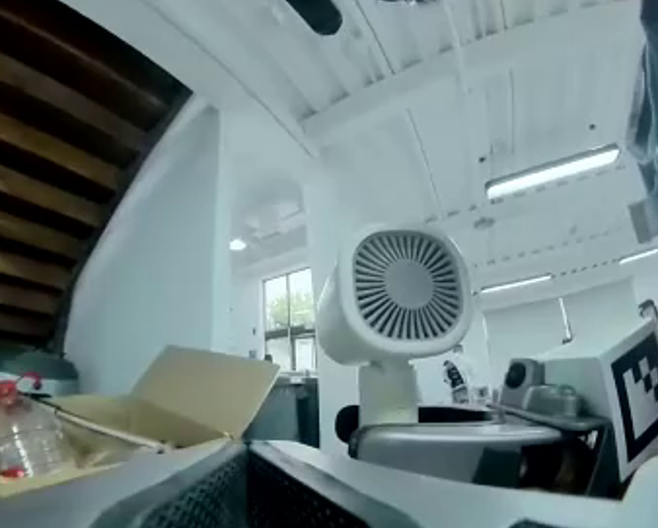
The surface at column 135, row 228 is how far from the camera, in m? 1.60 m
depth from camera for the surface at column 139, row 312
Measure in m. 1.29 m
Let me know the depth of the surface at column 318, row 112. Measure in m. 1.98 m
